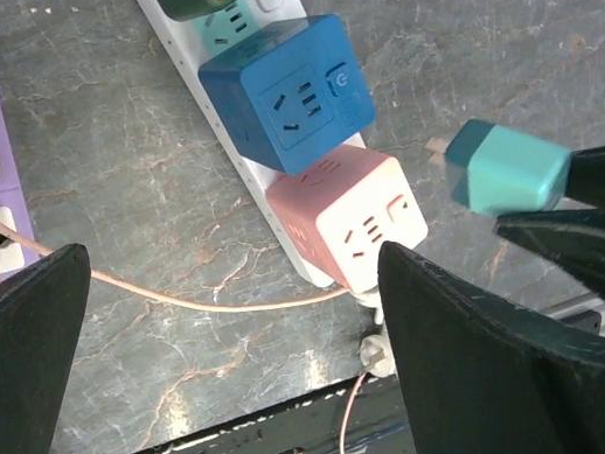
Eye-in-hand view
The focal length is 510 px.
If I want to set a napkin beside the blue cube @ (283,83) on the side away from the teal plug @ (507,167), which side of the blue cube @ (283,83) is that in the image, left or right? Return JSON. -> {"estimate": "left"}
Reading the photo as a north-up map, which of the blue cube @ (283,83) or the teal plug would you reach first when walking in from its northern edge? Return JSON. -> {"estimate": "the blue cube"}
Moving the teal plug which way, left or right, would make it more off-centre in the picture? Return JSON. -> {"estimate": "right"}
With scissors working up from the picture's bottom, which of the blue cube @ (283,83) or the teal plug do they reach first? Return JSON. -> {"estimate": "the teal plug"}
